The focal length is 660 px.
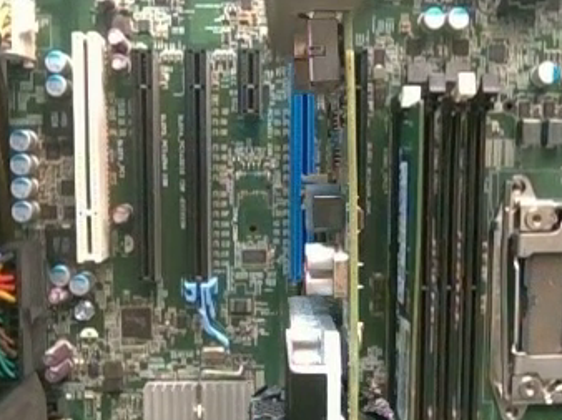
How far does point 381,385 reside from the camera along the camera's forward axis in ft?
0.88

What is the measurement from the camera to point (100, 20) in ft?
0.83

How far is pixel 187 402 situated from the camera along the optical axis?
0.856 feet

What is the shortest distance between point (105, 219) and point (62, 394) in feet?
0.24

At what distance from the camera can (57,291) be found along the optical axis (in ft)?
0.82

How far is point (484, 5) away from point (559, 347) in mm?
142

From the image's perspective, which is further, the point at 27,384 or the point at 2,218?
the point at 2,218

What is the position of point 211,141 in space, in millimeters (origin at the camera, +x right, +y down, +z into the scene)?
(-27, -27, 259)

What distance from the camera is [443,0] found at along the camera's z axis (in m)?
0.26

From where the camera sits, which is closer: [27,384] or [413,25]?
[27,384]

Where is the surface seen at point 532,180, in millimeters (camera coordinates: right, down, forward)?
(102, -12, 264)

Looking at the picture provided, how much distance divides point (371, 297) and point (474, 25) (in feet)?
0.38

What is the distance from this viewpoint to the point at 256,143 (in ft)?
0.85

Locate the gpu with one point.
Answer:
(321, 367)

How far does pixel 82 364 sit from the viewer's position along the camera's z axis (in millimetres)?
265

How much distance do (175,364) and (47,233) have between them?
73 mm

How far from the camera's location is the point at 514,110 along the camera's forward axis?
0.857 ft
